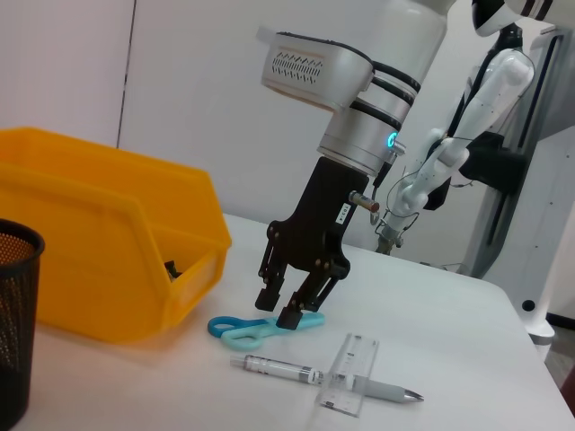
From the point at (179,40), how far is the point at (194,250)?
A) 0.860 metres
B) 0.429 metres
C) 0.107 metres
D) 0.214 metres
B) 0.429 metres
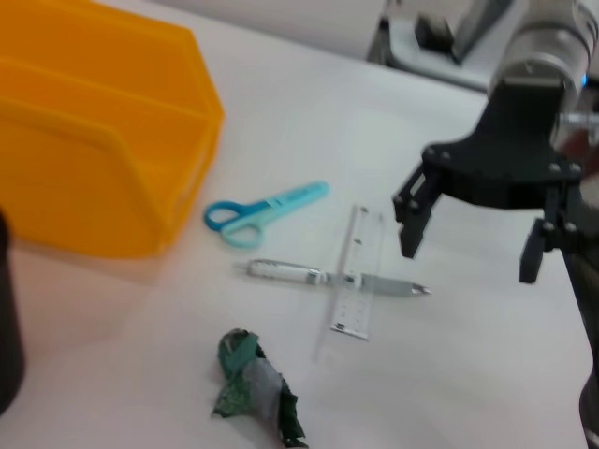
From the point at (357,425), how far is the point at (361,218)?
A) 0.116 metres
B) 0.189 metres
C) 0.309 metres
B) 0.189 metres
